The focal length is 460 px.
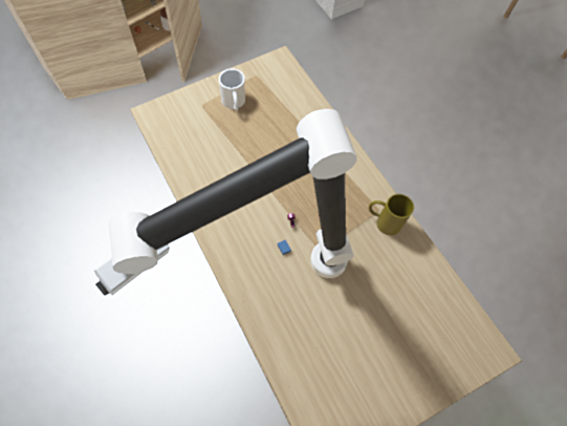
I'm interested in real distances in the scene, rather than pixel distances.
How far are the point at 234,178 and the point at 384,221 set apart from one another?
640 millimetres

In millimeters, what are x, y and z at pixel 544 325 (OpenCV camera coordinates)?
(1033, 447, 1889)

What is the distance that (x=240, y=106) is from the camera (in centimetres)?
143.4

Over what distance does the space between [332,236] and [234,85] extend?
69.1 cm

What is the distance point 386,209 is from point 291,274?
0.294 meters

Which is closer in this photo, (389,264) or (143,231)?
(143,231)

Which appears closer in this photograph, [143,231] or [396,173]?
[143,231]

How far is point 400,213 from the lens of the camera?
126.7 cm

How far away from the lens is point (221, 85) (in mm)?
1353

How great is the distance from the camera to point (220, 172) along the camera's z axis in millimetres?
1333

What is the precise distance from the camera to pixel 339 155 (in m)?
0.662

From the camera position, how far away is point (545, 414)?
174.3cm

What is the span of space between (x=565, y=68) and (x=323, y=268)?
2.089 meters

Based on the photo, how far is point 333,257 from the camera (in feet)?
3.534

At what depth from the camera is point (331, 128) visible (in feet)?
2.201

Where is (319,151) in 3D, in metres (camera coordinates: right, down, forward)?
(0.051, -0.088, 0.661)

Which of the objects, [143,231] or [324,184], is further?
[324,184]
